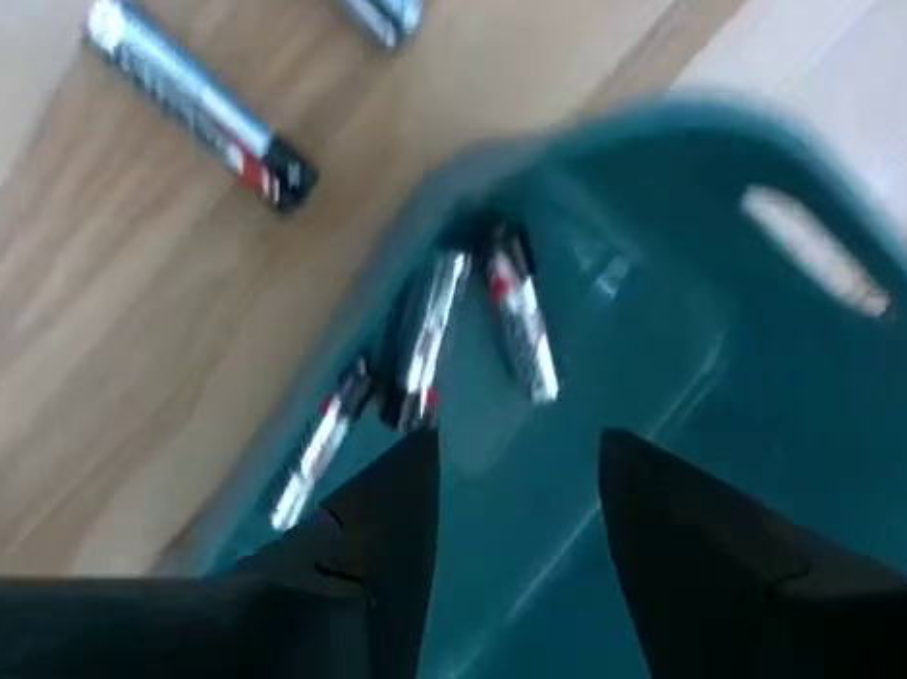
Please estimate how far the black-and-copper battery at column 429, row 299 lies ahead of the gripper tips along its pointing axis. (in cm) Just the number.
6.6
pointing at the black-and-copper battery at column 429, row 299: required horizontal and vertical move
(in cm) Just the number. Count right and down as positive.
[-1.8, -1.2]
